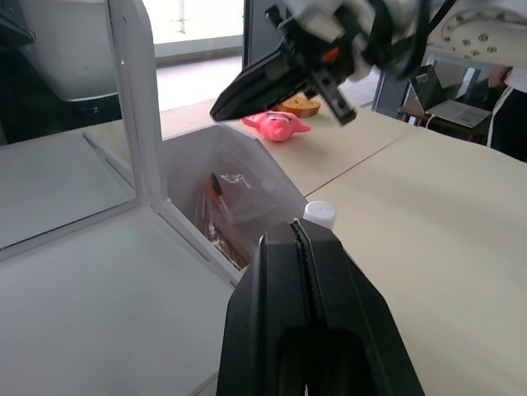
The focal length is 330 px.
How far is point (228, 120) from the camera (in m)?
0.291
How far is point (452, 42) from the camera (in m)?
0.235
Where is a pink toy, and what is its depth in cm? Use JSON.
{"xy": [275, 125], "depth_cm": 54.8}
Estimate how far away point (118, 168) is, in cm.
19.6
